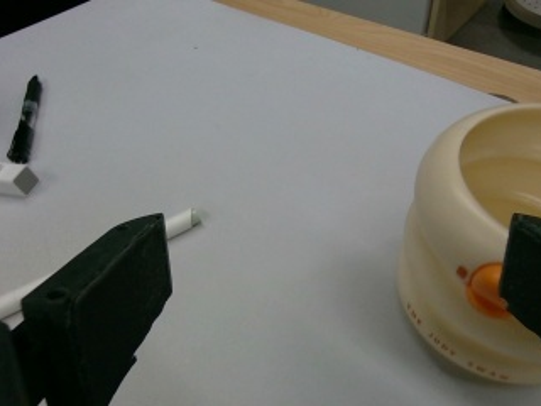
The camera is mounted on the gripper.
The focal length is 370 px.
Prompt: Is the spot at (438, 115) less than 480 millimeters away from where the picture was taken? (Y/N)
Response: Y.

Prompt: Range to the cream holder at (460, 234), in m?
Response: ~0.126 meters.

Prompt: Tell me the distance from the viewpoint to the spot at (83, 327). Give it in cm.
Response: ~6.3 centimeters.

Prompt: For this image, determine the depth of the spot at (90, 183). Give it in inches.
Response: ~12.0 inches.

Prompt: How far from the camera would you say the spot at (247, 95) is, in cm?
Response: ~35.4 centimeters.

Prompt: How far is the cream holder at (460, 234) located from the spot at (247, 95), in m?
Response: ~0.270 meters.

